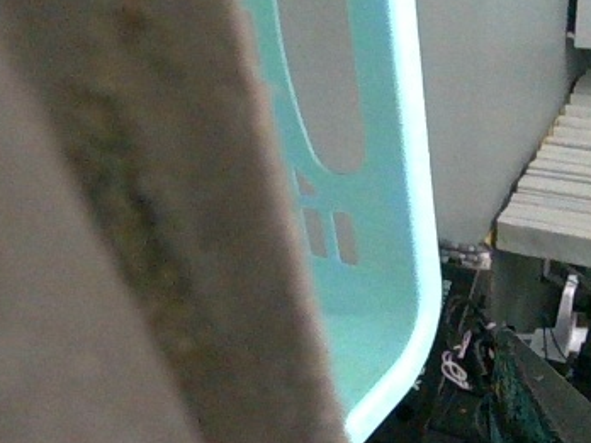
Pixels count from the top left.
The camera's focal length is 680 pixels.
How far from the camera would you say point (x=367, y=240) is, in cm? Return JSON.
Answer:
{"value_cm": 27.1}
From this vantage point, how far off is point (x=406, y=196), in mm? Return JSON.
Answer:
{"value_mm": 250}
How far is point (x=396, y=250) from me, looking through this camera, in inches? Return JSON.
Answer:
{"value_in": 10.4}
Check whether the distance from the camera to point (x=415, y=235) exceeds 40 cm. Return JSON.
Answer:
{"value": false}
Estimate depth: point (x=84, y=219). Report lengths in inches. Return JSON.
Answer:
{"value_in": 4.5}
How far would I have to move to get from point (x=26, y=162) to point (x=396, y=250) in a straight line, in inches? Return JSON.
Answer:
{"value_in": 6.8}
